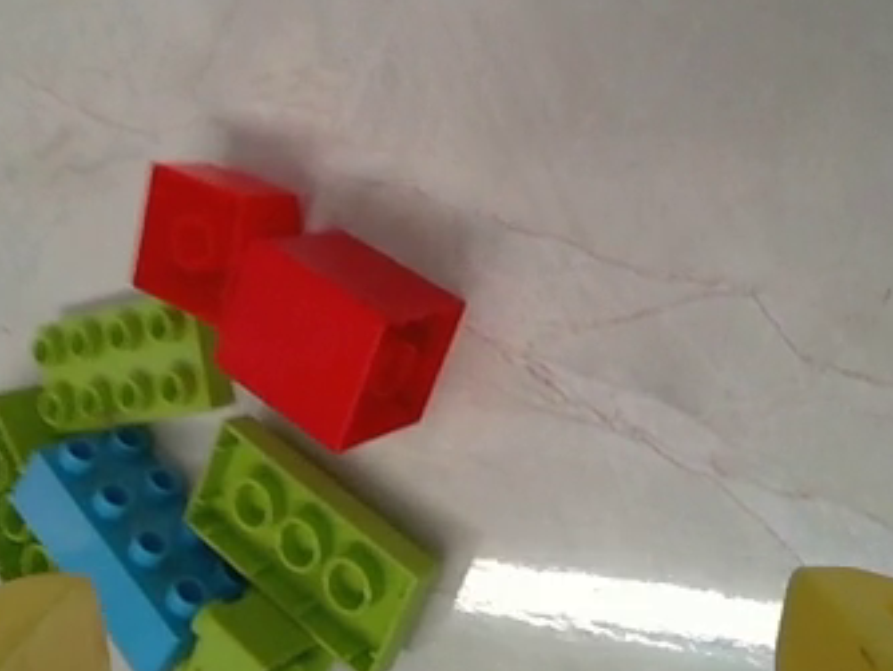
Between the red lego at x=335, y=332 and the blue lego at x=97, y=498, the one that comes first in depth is the red lego.
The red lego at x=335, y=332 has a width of 1.9 inches.
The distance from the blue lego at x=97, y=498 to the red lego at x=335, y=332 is 3.6 inches.
